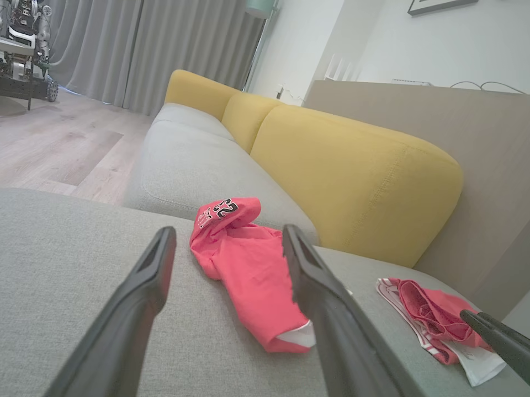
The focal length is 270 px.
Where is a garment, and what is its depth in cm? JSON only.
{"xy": [235, 246], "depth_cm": 37.4}
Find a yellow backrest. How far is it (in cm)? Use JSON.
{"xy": [372, 182], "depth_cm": 73.2}
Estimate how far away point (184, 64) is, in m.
3.45
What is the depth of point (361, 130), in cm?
87.4
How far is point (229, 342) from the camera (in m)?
0.28
